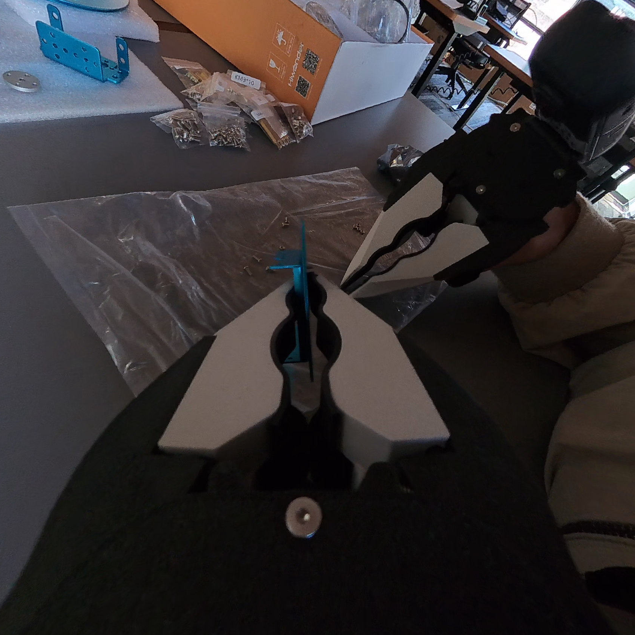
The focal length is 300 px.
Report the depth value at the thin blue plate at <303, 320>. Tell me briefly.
Looks like 0.122 meters.
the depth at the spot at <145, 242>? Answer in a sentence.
I'd say 0.182 meters.
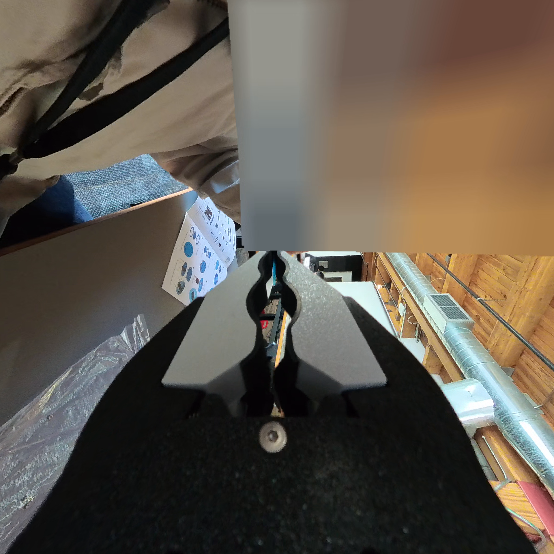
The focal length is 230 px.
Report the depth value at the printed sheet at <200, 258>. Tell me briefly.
Looks like 0.651 meters.
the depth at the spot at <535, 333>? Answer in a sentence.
I'd say 2.584 meters.
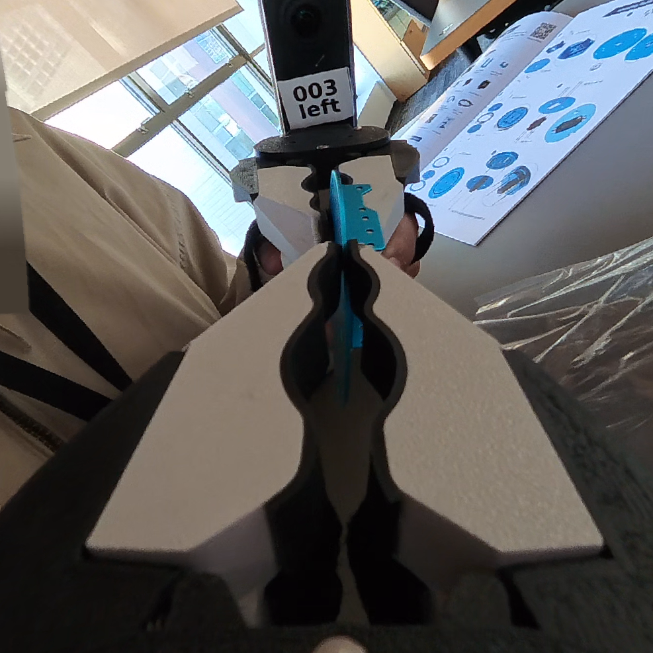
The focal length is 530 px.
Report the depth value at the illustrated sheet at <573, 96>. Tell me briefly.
Looks like 0.408 meters.
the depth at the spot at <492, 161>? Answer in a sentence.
I'd say 0.436 meters.
